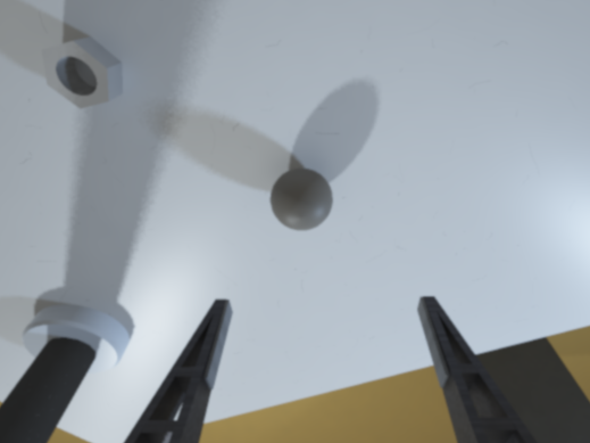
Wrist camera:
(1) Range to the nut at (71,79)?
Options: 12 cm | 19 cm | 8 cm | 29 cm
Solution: 19 cm
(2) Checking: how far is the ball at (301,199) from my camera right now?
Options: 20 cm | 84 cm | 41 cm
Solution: 20 cm
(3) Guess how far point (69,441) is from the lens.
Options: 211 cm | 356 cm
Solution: 211 cm
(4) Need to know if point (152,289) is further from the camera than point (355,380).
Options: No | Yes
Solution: No
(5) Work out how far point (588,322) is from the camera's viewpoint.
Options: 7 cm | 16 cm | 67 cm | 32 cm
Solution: 32 cm
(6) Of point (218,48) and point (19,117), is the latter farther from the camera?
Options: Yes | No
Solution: Yes
